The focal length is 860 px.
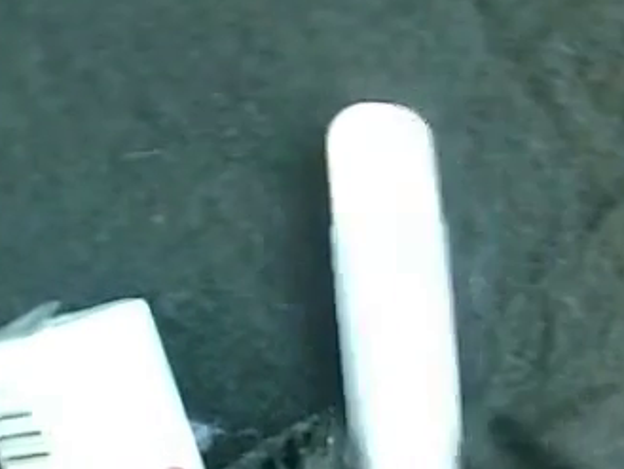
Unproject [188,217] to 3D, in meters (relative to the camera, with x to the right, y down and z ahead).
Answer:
(-0.021, -0.003, 0.152)

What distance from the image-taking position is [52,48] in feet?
0.483

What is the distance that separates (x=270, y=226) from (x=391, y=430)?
44mm

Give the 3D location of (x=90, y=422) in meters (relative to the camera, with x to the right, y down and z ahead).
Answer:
(-0.035, 0.030, 0.138)

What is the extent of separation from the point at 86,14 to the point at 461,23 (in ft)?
0.202

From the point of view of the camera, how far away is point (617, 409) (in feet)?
0.478

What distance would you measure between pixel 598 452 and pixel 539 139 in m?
0.056

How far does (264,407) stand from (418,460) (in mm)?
37

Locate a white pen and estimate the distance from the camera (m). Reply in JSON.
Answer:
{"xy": [393, 342], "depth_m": 0.127}

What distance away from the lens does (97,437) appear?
0.454 ft

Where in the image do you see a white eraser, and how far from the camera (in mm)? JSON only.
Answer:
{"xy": [84, 428], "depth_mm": 138}

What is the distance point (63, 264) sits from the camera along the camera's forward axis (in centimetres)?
15.2

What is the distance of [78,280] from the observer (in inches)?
6.00

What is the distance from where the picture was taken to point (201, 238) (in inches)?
6.01

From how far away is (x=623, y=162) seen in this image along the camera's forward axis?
0.144 m

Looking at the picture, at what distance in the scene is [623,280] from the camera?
0.474 ft
